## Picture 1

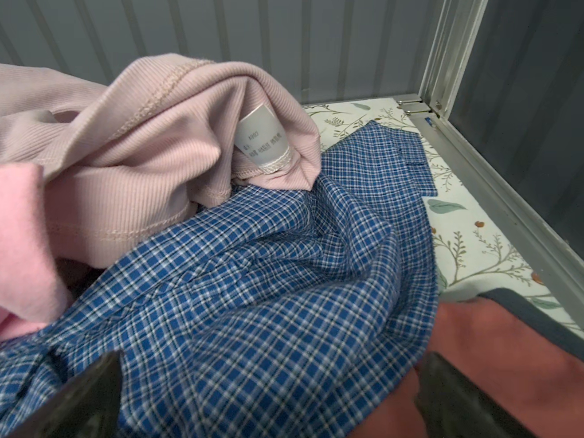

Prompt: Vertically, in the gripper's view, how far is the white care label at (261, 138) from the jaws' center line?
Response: Up: 1.5 in.

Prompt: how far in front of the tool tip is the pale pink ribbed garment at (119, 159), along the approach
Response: 2.9 in.

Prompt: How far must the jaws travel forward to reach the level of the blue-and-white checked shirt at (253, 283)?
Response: 2.4 in.

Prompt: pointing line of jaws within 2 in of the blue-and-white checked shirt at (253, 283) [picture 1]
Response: Yes.

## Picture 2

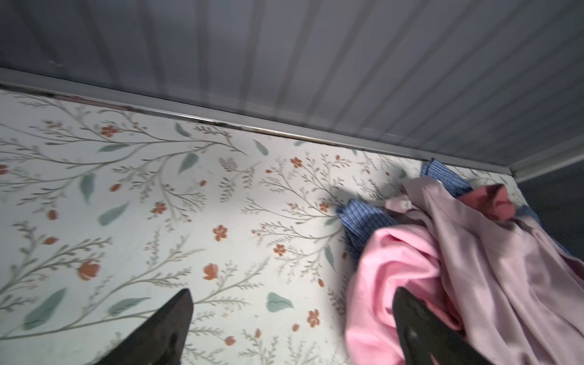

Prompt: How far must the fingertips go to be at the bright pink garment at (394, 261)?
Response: 7.4 in.

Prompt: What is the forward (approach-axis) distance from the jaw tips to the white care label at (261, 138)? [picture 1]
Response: 4.2 in.

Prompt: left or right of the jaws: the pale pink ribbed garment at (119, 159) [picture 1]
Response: Left.

